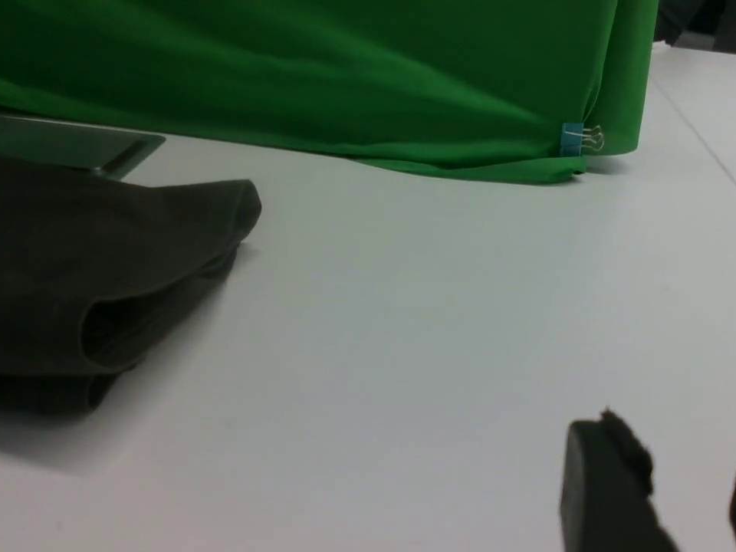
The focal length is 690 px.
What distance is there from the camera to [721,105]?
0.92 meters

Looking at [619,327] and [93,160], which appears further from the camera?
[93,160]

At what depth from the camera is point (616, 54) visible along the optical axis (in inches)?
24.64

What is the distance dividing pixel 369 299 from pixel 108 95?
15.72 inches

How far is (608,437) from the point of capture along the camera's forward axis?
0.325 feet

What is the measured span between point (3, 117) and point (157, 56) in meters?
0.16

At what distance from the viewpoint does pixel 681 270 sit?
508mm

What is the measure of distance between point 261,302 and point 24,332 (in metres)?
0.15

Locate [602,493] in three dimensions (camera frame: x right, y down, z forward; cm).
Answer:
(3.0, 2.8, 8.6)

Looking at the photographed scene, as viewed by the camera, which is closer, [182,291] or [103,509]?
[103,509]

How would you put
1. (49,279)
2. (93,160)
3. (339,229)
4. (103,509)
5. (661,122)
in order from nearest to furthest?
(103,509) → (49,279) → (339,229) → (93,160) → (661,122)

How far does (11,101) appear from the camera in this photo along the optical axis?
0.71m

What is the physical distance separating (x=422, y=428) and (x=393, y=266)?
0.17 metres

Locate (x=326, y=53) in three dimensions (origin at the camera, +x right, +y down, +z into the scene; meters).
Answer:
(-0.037, -0.202, 0.640)

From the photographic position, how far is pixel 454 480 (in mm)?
322

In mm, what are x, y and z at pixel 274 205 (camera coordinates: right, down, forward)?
(-75, -57, 570)

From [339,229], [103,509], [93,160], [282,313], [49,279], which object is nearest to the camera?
[103,509]

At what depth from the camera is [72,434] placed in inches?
13.37

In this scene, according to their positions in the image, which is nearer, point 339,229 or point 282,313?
point 282,313

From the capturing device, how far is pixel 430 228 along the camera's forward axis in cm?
54.7

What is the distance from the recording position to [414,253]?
510 millimetres

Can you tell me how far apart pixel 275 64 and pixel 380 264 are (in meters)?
0.26

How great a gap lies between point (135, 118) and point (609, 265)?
0.47m
